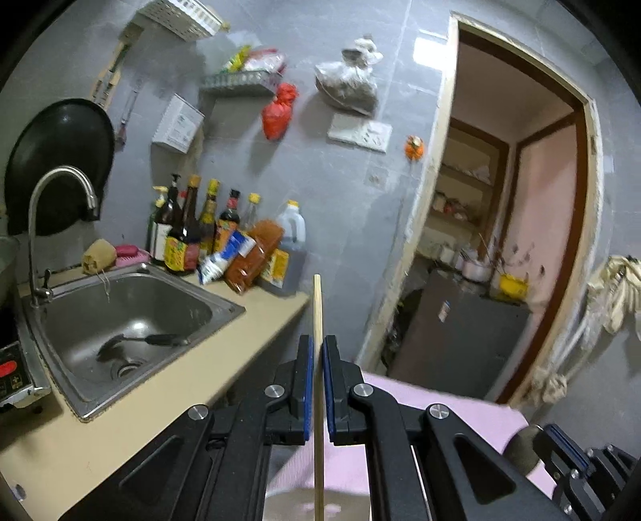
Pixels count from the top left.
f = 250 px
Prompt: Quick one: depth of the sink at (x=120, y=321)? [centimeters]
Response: About 47.5 cm.

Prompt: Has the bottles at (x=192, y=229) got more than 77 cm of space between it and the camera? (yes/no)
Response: No.

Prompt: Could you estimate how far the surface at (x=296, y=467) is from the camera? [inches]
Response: About 9.4 in.

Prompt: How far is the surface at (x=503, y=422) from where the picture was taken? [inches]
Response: About 13.0 in.

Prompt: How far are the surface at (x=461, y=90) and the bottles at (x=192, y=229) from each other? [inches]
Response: About 88.0 in.

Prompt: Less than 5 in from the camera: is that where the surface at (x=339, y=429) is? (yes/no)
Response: Yes.

